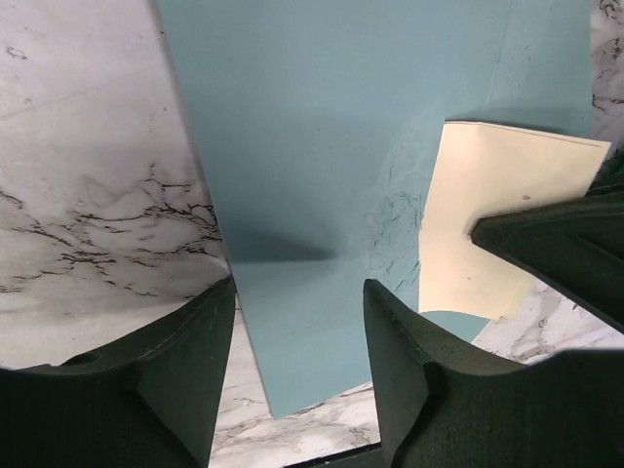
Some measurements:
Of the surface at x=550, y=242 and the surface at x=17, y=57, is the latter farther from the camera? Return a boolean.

false

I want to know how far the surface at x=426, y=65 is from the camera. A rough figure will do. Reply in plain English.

From the viewpoint of this photo, the surface at x=426, y=65 is 13 cm away.

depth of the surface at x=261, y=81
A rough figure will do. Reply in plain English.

Looking through the camera, the surface at x=261, y=81 is about 11 cm away.

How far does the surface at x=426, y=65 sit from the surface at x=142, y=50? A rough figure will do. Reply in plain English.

The Euclidean distance from the surface at x=142, y=50 to the surface at x=426, y=65 measures 9 cm.

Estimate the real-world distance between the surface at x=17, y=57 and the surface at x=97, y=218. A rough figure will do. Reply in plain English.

The segment joining the surface at x=17, y=57 and the surface at x=97, y=218 has a length of 5 cm.

